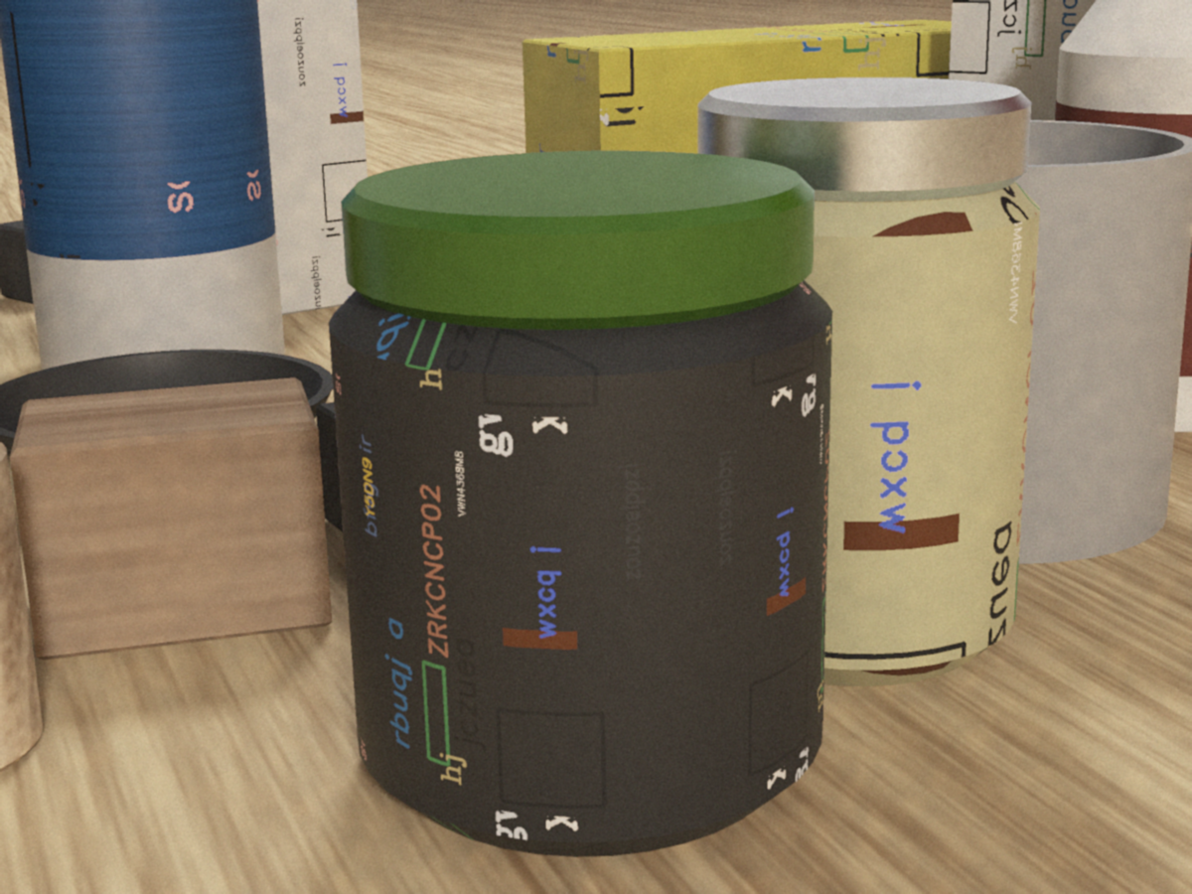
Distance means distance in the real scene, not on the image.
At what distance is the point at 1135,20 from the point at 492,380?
27.1 centimetres

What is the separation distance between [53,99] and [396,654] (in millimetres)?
296

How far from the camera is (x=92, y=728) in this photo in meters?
0.286

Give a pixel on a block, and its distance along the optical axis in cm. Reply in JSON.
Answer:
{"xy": [170, 517], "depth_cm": 31.1}

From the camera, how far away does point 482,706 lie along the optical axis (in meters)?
0.233

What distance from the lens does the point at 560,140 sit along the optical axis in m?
0.529

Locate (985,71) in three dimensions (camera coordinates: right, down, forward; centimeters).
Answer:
(12.2, -11.7, 51.8)

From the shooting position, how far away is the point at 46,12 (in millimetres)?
467

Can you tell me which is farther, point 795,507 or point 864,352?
point 864,352

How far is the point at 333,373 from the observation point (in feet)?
0.799

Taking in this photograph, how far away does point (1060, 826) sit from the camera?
9.80 inches

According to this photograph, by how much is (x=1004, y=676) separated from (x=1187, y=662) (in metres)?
0.035

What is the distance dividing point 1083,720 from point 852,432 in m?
0.063

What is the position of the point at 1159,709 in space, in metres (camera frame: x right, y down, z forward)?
(0.097, 0.045, 0.285)

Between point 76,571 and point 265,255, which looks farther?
point 265,255

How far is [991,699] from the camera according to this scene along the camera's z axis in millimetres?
290

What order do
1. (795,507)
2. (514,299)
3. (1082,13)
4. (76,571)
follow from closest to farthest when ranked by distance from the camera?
(514,299), (795,507), (76,571), (1082,13)

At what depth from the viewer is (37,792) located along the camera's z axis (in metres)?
0.265
